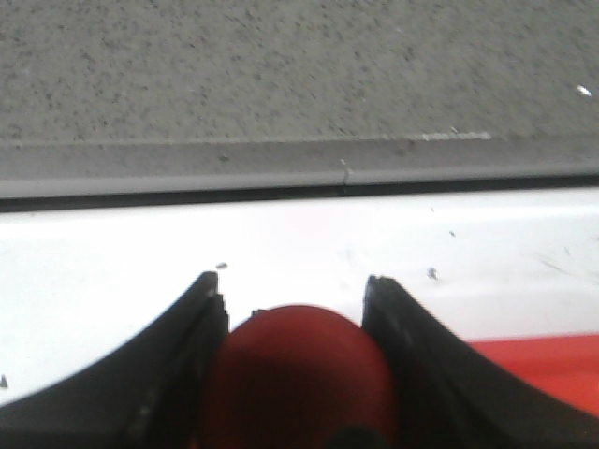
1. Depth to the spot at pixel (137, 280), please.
307 mm.
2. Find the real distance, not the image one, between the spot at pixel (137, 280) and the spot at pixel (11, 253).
86 mm.
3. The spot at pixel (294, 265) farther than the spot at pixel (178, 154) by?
66 mm.
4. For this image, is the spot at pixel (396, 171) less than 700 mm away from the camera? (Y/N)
Y.
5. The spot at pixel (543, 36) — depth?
289 mm.
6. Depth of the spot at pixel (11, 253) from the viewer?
309 mm.
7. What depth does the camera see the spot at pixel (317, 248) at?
325 mm.
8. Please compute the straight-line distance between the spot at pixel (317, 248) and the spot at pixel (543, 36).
198 mm.
